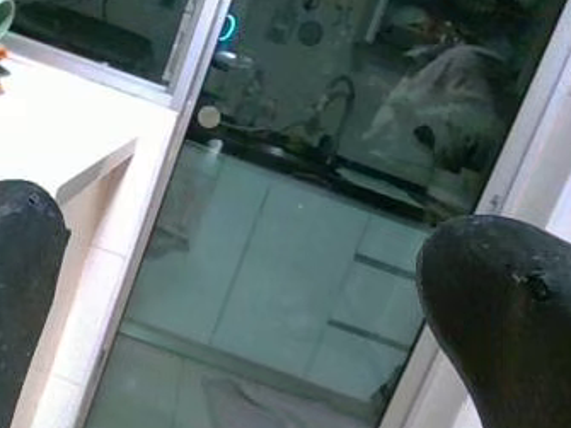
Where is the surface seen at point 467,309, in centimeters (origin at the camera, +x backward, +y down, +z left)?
(-9.5, 1.2, -2.3)

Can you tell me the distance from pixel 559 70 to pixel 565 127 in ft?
0.318

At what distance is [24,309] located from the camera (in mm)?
87

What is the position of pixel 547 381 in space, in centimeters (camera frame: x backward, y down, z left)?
(-7.9, 1.7, -2.7)

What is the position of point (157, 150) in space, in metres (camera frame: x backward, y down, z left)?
(-1.064, -0.096, 0.201)

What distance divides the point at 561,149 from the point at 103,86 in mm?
715

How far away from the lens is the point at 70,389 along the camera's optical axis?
3.683 ft

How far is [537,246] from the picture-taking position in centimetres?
8.7

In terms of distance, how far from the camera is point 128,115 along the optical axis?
40.79 inches

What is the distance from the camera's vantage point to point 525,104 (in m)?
1.201

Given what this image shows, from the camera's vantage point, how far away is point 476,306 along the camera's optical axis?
92mm

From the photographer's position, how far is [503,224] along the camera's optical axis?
96 mm

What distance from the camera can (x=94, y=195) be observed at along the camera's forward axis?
0.973 metres

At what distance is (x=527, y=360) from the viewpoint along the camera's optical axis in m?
0.082
